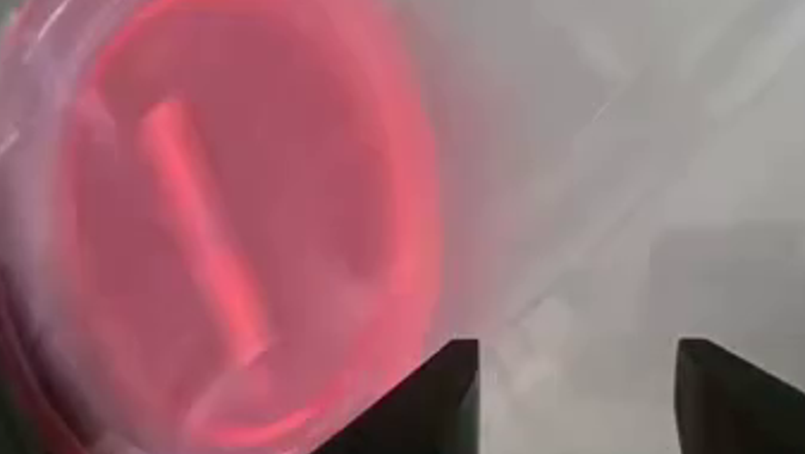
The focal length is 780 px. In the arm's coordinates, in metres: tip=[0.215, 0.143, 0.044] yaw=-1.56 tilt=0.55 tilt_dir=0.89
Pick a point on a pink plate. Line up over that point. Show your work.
Pink plate: pixel (199, 206)
Spot straight below the gripper: (661, 327)
Gap right in the picture ≈ -0.123 m
Gap up in the picture ≈ 0.026 m
Picture right, in the arm's axes = (cos(yaw), sin(yaw)) = (cos(-1.56), sin(-1.56)) = (0.011, -1.000)
Picture up, in the arm's axes = (-sin(yaw), cos(yaw)) = (1.000, 0.011)
Move = gap right · picture right + gap up · picture up = -0.123 · (0.011, -1.000) + 0.026 · (1.000, 0.011) = (0.025, 0.123) m
Target = tip + move = (0.215, 0.143) + (0.025, 0.123) = (0.240, 0.266) m
Length of the move = √(0.025² + 0.123²) = 0.126 m
Already lined up (within 0.02 m)? 0.126 ≥ 0.02, so no
